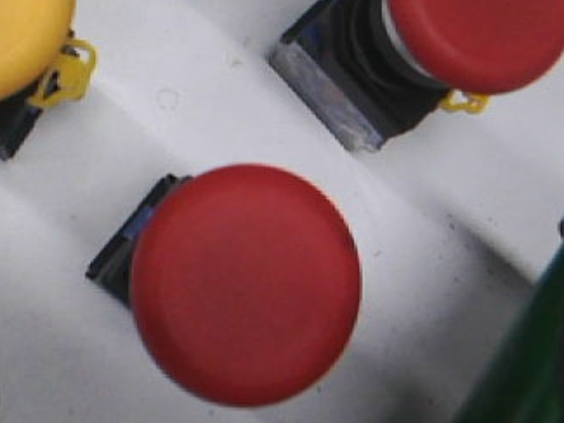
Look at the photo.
Q1. Quick check: width of the red button located at x=245, y=264 (m)?
A1. 0.038 metres

